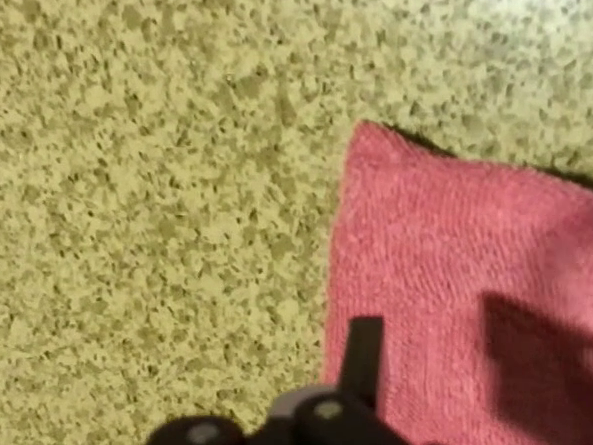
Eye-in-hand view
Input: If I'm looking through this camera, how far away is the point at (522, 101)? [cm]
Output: 20.8
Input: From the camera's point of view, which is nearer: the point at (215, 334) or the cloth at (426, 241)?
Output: cloth at (426, 241)
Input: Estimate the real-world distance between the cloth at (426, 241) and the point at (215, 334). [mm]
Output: 114
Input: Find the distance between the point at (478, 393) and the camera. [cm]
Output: 20.9
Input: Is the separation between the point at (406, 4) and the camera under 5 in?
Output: No
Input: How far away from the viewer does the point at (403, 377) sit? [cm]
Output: 22.2
